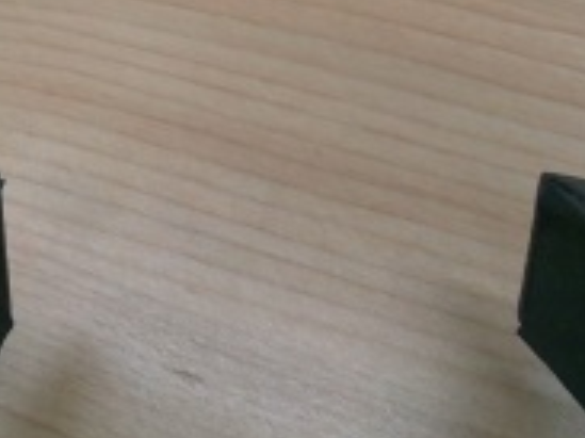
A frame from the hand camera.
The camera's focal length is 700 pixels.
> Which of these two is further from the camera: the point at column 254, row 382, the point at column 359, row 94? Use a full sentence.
From the camera's viewpoint, the farther of the point at column 254, row 382 and the point at column 359, row 94 is the point at column 359, row 94.
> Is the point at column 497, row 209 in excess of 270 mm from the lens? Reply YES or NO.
NO
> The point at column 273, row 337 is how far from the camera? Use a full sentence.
Measured from the camera, the point at column 273, row 337 is 119 mm away.
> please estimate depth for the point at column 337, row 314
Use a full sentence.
Looking through the camera, the point at column 337, row 314 is about 121 mm away.
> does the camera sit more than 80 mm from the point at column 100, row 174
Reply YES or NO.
YES
